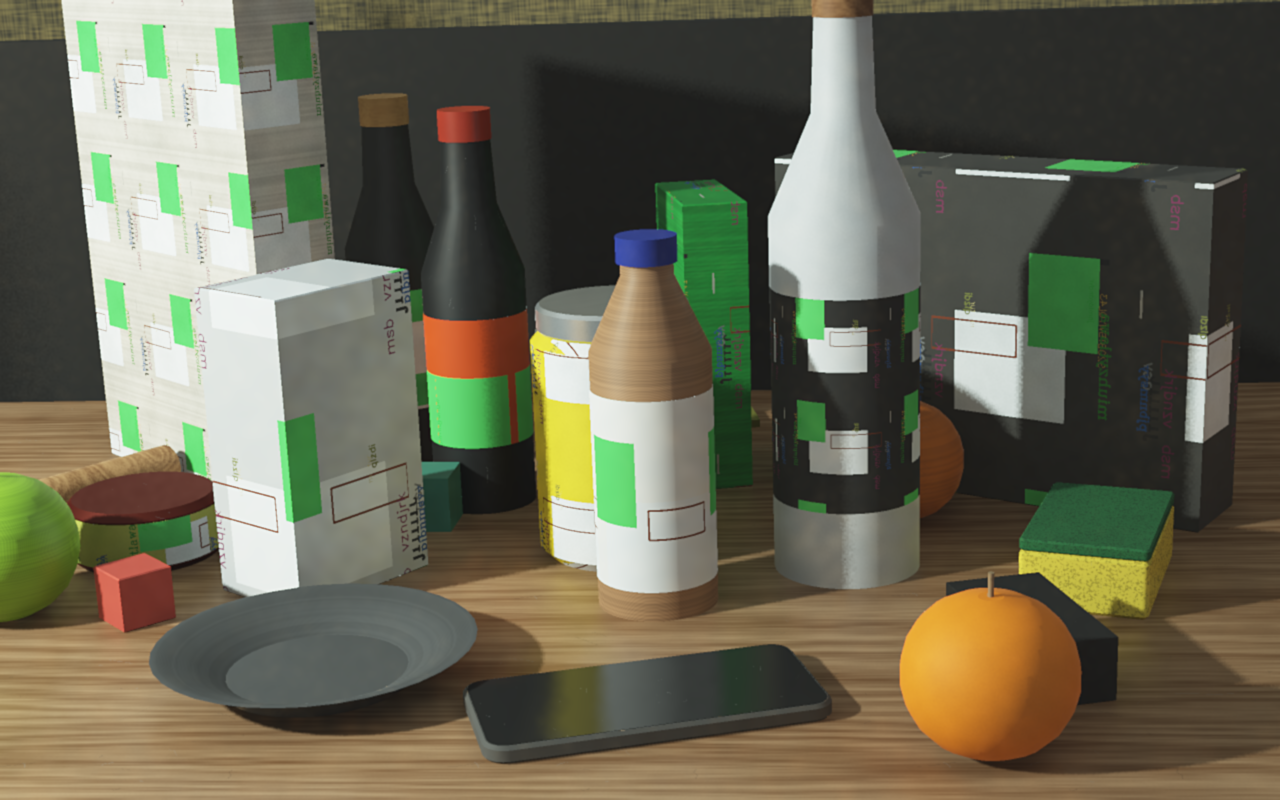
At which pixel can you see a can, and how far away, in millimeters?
(146,519), 1016 millimeters

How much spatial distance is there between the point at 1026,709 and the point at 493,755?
217 mm

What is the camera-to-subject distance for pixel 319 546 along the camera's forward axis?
0.962 meters

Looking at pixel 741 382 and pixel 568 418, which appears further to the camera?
pixel 741 382

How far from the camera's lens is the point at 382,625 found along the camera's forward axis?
3.021ft

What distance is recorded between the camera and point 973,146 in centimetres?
144.1

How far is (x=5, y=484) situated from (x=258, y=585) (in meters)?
0.135

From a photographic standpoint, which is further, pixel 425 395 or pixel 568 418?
pixel 425 395

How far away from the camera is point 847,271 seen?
925mm

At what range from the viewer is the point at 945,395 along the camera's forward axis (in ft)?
3.614

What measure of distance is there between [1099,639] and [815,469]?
190mm

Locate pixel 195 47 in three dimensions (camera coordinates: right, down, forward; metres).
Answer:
(-0.252, -0.199, 1.077)

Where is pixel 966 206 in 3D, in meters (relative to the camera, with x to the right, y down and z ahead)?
(0.183, -0.108, 1.066)

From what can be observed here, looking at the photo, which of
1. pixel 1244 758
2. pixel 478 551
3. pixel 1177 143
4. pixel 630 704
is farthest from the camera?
pixel 1177 143

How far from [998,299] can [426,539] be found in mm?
345

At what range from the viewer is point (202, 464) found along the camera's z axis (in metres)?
1.170

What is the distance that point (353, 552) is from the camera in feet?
3.217

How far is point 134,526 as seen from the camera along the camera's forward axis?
39.93 inches

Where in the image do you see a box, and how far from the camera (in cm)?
[313, 426], 94.8 cm
